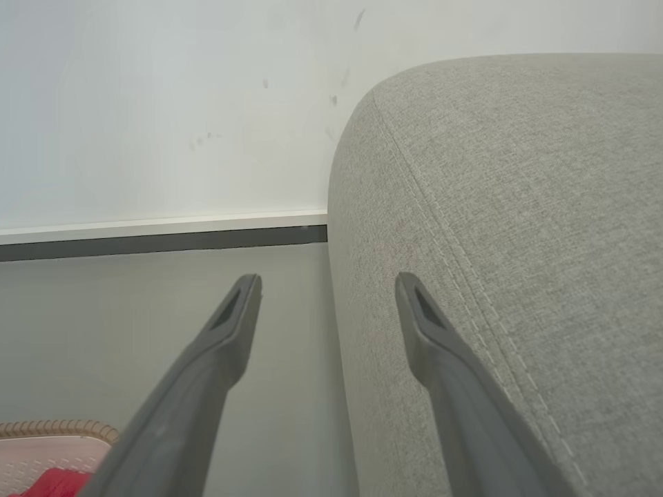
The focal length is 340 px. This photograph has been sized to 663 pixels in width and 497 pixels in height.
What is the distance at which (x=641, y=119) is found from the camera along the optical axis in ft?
0.540

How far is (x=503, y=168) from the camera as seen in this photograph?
0.517 feet

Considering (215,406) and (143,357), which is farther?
(143,357)

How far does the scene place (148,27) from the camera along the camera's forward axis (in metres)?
0.401

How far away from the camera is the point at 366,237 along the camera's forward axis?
211 mm

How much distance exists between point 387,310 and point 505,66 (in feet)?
0.709

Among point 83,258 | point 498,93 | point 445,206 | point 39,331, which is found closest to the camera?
point 445,206

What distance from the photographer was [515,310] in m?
0.111

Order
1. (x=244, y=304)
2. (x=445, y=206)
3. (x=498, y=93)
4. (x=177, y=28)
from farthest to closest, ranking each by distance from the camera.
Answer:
1. (x=177, y=28)
2. (x=498, y=93)
3. (x=445, y=206)
4. (x=244, y=304)

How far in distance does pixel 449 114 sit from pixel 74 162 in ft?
1.752

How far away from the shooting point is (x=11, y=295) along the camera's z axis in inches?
20.66

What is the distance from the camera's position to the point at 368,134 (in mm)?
261

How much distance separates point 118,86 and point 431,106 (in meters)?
0.416

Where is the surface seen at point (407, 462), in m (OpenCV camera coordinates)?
(0.030, 0.085, 0.123)

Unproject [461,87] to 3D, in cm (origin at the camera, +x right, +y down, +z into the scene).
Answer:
(9.0, -11.1, 23.2)

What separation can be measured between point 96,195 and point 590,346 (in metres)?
0.635

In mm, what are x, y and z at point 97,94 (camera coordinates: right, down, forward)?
(-304, -201, 440)

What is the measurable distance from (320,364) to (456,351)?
1.314 ft

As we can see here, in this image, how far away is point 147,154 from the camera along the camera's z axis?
1.625 feet

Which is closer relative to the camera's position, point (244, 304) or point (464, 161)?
point (244, 304)

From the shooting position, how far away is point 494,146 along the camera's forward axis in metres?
0.171

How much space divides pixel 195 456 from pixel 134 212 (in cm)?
57.9

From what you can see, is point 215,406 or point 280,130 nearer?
point 215,406
